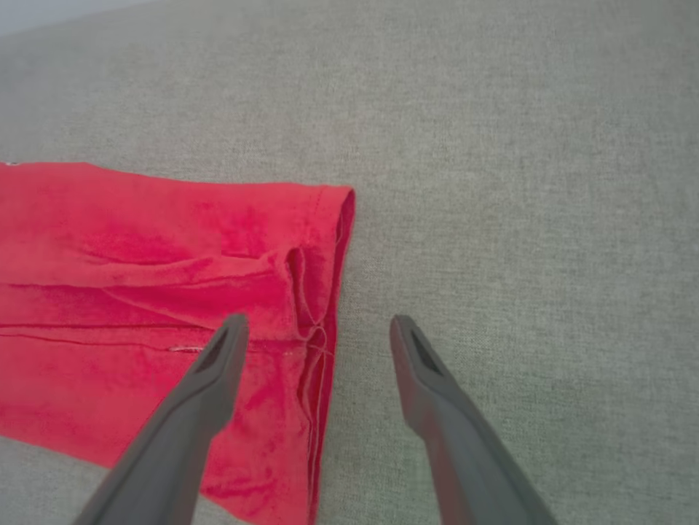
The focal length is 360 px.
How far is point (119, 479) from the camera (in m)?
0.058
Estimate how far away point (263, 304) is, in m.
0.153
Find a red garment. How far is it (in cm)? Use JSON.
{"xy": [92, 263], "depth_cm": 19.1}
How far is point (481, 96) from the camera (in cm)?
19.0
